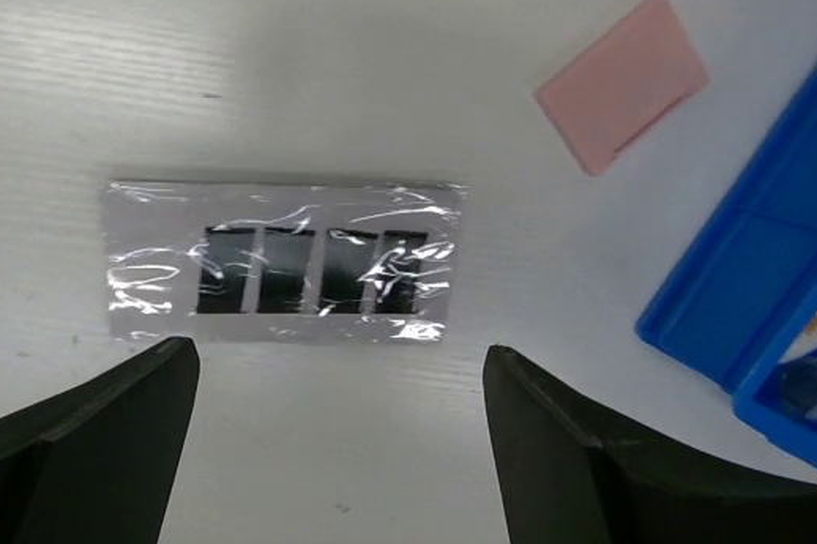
What's the camera depth reading for the pink square at 642,68? Use centimeters. No need to be exact.

30 centimeters

From end to end, how long is the pink square at 642,68? Use centimeters. No need to be exact.

8 centimeters

Depth reading at the blue bin at 783,240? Use centimeters. No need to be exact.

29 centimeters

